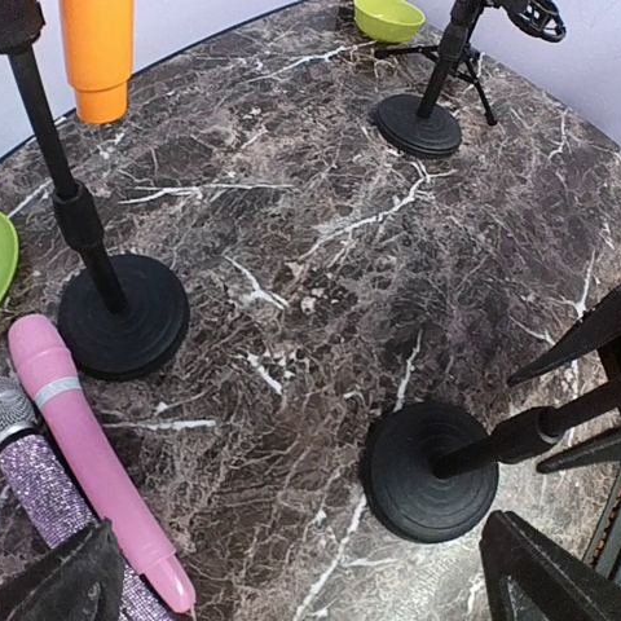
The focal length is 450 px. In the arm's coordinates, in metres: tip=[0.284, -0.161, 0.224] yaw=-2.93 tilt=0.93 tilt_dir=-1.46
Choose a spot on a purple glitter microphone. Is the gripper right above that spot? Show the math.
Purple glitter microphone: pixel (3, 417)
Spot straight below the gripper: (261, 539)
Offset right in the picture: about -0.180 m
Offset up in the picture: about 0.064 m
Picture right, in the arm's axes = (cos(yaw), sin(yaw)) = (cos(-2.93), sin(-2.93)) = (-0.978, -0.210)
Picture up, in the arm's axes = (-sin(yaw), cos(yaw)) = (0.210, -0.978)
Move = offset right * picture right + offset up * picture up = -0.180 * (-0.978, -0.210) + 0.064 * (0.210, -0.978) = (0.189, -0.025) m
Target = tip + move = (0.284, -0.161) + (0.189, -0.025) = (0.473, -0.186) m
Distance to move = sqrt(0.189^2 + (-0.025)^2) = 0.191 m
Lined up (within 0.02 m)? 0.191 >= 0.02, so no
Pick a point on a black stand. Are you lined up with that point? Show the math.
Black stand: pixel (124, 309)
Spot straight below the gripper: (261, 539)
Offset right in the picture: about -0.109 m
Offset up in the picture: about 0.161 m
Picture right, in the arm's axes = (cos(yaw), sin(yaw)) = (cos(-2.93), sin(-2.93)) = (-0.978, -0.210)
Picture up, in the arm's axes = (-sin(yaw), cos(yaw)) = (0.210, -0.978)
Move = offset right * picture right + offset up * picture up = -0.109 * (-0.978, -0.210) + 0.161 * (0.210, -0.978) = (0.140, -0.135) m
Target = tip + move = (0.284, -0.161) + (0.140, -0.135) = (0.424, -0.296) m
Distance to move = sqrt(0.140^2 + (-0.135)^2) = 0.194 m
Lined up (within 0.02 m)? 0.194 >= 0.02, so no
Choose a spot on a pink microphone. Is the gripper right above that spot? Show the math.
Pink microphone: pixel (43, 362)
Spot straight below the gripper: (261, 539)
Offset right in the picture: about -0.158 m
Offset up in the picture: about 0.107 m
Picture right, in the arm's axes = (cos(yaw), sin(yaw)) = (cos(-2.93), sin(-2.93)) = (-0.978, -0.210)
Picture up, in the arm's axes = (-sin(yaw), cos(yaw)) = (0.210, -0.978)
Move = offset right * picture right + offset up * picture up = -0.158 * (-0.978, -0.210) + 0.107 * (0.210, -0.978) = (0.177, -0.071) m
Target = tip + move = (0.284, -0.161) + (0.177, -0.071) = (0.461, -0.232) m
Distance to move = sqrt(0.177^2 + (-0.071)^2) = 0.191 m
Lined up (within 0.02 m)? 0.191 >= 0.02, so no
